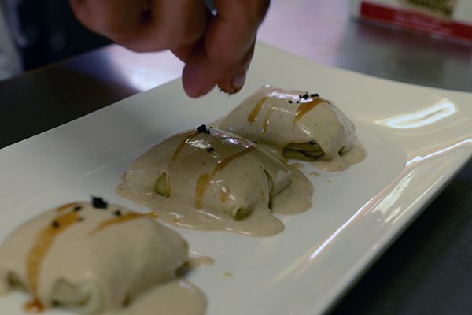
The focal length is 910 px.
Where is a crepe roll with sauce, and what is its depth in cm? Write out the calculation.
Pixel: (211, 182)
Opposite edges: (126, 172), (310, 196)
Apparent span = sqrt((310 - 126)^2 + (196 - 172)^2) = 186 px
Physical span ≈ 9.5 cm
Distance from the camera = focal length * physical span / apparent span = 910 * 9.5 / 186 = 46.5 cm
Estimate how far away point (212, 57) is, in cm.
43.3
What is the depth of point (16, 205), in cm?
44.3
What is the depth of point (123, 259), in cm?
38.9
